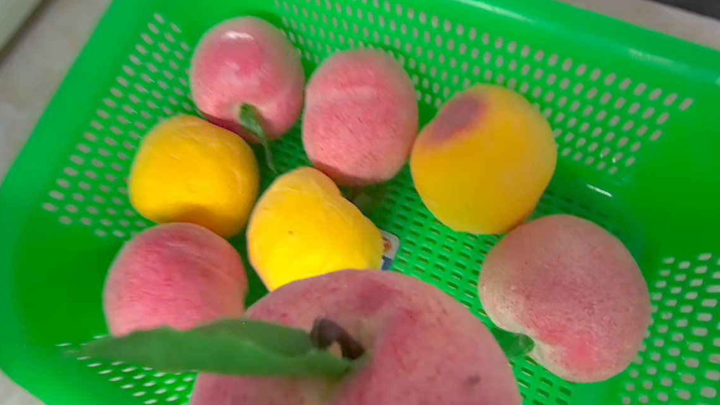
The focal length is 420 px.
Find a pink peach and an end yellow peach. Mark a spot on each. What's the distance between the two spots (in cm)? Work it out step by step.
Pink peach: at (564, 291), depth ≈ 20.5 cm
End yellow peach: at (484, 154), depth ≈ 22.3 cm
Gap across the image ≈ 7.3 cm
Depth gap = 22.3 − 20.5 = 1.8 cm
Total distance = √(gap across the image² + depth gap²) = √(7.3² + 1.8²) = 7.5 cm
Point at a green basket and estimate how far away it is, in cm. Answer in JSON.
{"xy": [702, 160], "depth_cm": 22.4}
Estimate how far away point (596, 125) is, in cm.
24.4
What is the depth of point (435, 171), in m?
0.237
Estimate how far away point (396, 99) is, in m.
0.239
